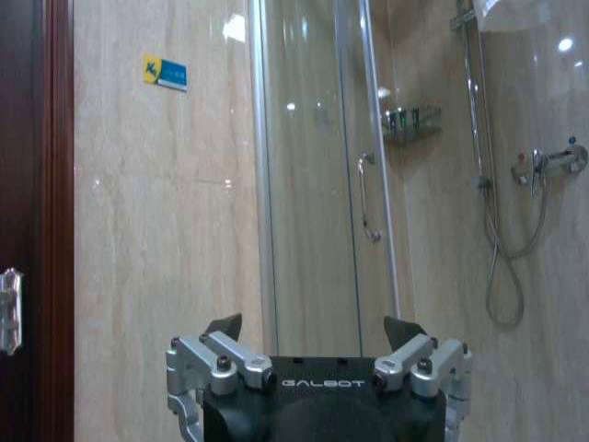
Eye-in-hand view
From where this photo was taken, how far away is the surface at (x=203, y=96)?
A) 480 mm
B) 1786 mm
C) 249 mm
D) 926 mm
D

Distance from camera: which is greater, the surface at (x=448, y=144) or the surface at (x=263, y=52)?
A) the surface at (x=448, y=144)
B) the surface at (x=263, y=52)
A

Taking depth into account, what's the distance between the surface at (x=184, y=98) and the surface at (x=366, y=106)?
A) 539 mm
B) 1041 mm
A

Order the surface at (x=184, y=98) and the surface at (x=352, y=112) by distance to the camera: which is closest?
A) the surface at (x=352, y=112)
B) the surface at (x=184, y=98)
A

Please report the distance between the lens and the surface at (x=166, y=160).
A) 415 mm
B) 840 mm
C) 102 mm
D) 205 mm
B

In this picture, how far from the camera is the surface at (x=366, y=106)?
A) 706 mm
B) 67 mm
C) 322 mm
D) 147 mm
A

